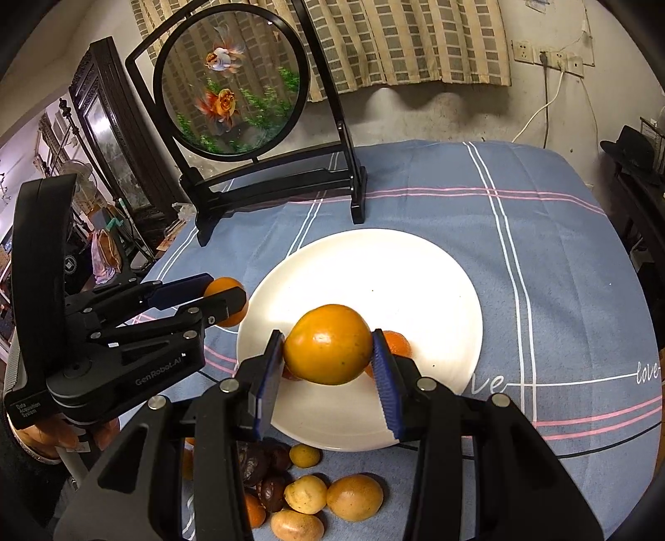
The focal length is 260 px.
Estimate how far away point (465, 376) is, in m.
0.176
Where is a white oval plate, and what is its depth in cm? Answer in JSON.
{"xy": [395, 279], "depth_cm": 29.1}
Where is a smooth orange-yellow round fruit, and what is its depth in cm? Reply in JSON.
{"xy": [328, 344], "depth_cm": 10.0}
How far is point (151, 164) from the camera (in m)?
1.161
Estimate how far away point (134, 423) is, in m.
0.049
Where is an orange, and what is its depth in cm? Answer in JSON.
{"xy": [225, 282], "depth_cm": 18.3}
